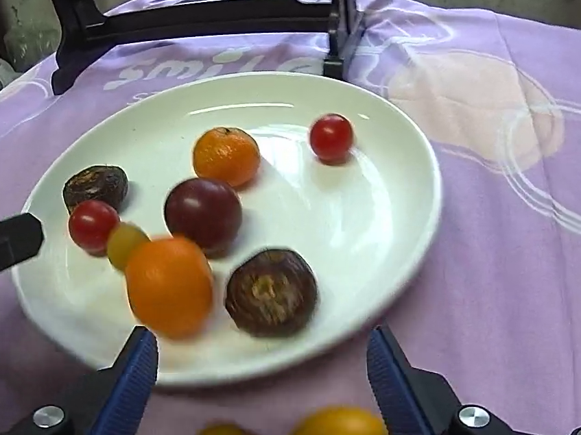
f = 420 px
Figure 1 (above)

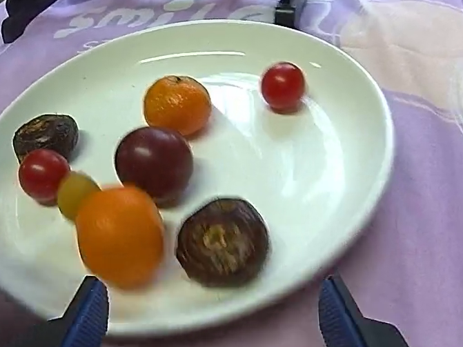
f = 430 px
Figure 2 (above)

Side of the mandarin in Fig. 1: left.
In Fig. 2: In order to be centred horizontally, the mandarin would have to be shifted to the right.
